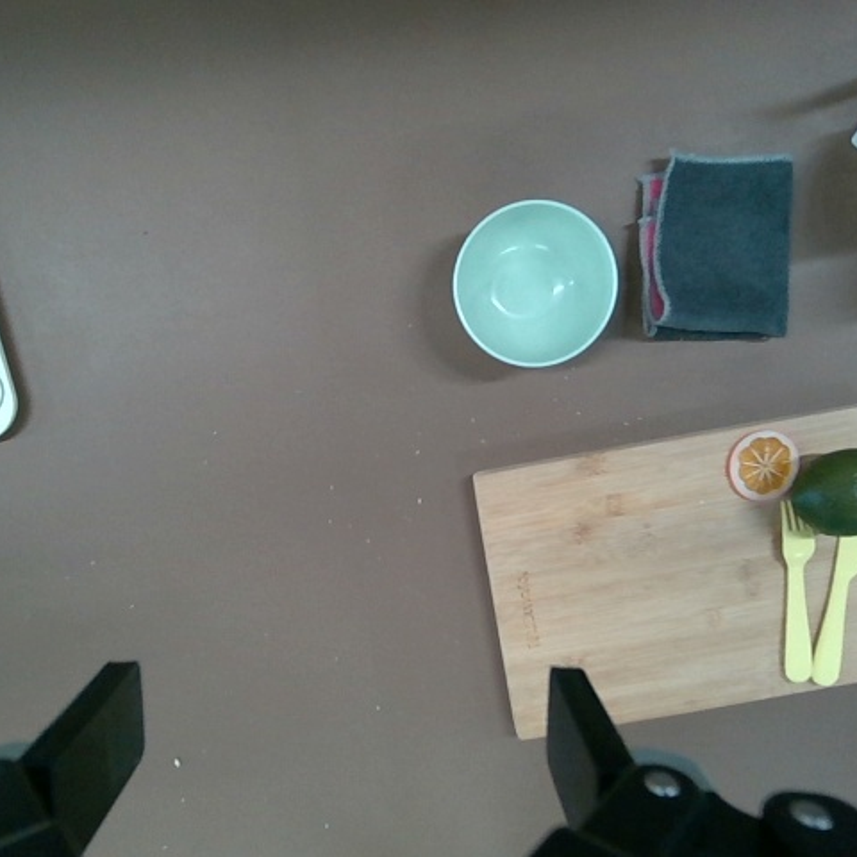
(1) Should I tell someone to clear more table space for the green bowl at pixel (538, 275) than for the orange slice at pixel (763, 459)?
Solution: yes
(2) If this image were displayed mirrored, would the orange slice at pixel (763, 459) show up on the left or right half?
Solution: left
